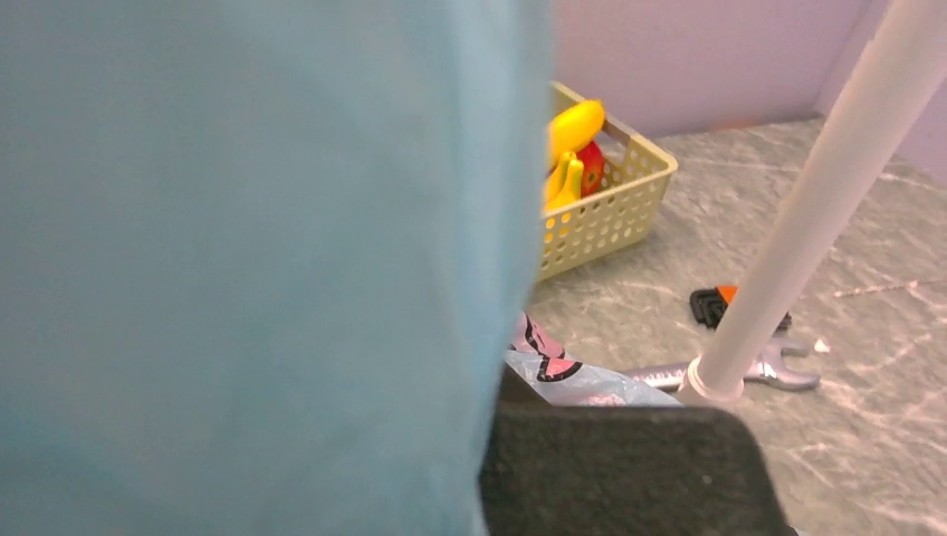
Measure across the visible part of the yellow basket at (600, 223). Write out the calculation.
Real size ≈ 13.8 cm
Edges: (565, 270), (649, 141)
Apparent size = sqrt((649 - 565)^2 + (270 - 141)^2) = 154 px
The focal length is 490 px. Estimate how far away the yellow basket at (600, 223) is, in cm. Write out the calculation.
Depth = focal length * real size / apparent size = 490 * 13.8 / 154 = 43.9 cm
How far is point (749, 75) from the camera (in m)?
0.616
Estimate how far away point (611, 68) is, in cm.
57.4
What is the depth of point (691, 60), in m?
0.587
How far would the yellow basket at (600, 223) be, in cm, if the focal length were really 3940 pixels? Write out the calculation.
Depth = focal length * real size / apparent size = 3940 * 13.8 / 154 = 353.1 cm
